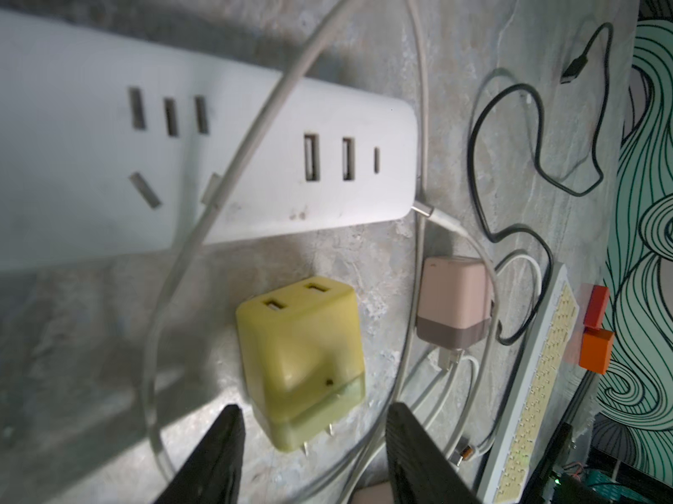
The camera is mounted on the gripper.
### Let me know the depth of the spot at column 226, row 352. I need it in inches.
4.1

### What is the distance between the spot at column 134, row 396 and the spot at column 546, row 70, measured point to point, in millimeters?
328

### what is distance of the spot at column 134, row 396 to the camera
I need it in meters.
0.086

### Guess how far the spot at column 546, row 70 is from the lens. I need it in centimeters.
24.0

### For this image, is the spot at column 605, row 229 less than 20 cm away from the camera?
no

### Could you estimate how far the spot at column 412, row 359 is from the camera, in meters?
0.182

